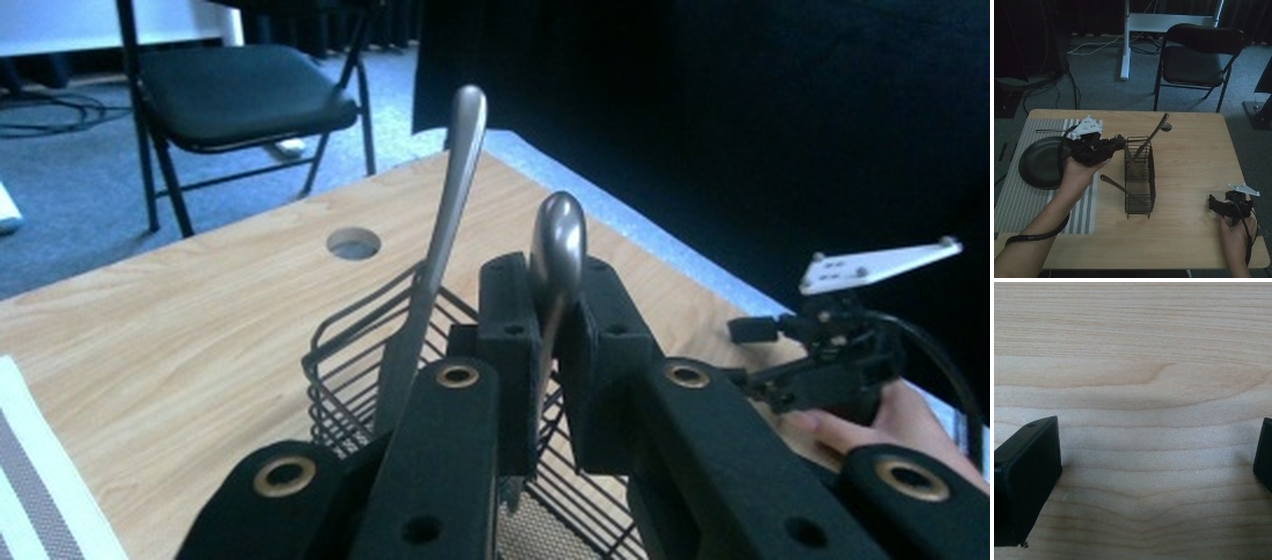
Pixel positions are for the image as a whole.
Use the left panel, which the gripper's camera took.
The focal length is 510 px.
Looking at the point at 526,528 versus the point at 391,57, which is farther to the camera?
the point at 391,57

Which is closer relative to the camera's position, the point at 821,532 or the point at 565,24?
the point at 821,532

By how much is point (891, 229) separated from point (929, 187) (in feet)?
0.343

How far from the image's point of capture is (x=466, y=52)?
1416 mm

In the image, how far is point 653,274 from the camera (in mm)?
533

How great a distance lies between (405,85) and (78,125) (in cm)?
117.1

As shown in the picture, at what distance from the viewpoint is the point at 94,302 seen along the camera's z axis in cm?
37.4

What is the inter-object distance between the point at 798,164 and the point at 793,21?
0.964 feet

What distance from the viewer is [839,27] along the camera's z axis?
0.984m

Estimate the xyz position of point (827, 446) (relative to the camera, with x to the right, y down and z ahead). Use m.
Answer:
(0.255, 0.128, 0.385)

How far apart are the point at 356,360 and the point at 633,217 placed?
1281mm

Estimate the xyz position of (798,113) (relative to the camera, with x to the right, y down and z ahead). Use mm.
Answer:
(654, -360, 1082)

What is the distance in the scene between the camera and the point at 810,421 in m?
0.379

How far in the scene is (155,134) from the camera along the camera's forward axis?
2.907 feet

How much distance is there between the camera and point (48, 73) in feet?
5.371

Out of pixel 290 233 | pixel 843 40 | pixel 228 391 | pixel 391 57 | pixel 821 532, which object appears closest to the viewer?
pixel 821 532

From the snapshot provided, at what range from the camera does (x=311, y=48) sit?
2.199m
